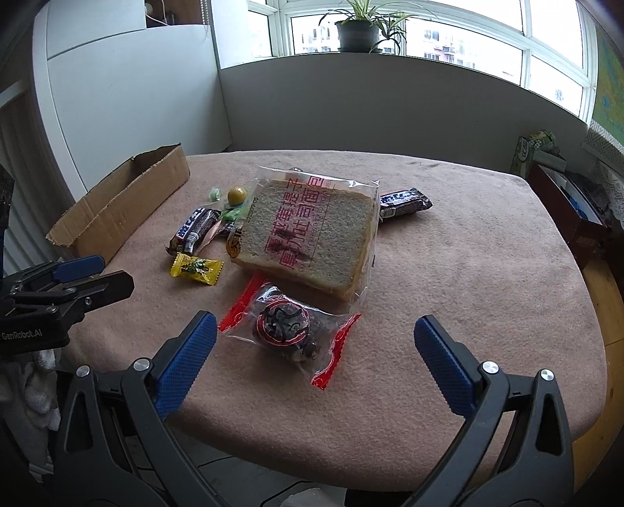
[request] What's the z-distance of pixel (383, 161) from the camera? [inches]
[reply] 13.8 in or so.
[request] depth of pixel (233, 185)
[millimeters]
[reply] Pixel (233, 185) sits about 332 mm away.
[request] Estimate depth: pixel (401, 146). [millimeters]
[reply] Estimated at 738 mm.
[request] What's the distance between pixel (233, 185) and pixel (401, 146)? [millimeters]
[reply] Straight line: 637 mm.
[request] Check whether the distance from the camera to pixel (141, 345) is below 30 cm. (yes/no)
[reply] yes
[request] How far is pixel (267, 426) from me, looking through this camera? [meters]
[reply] 0.114 m from the camera.
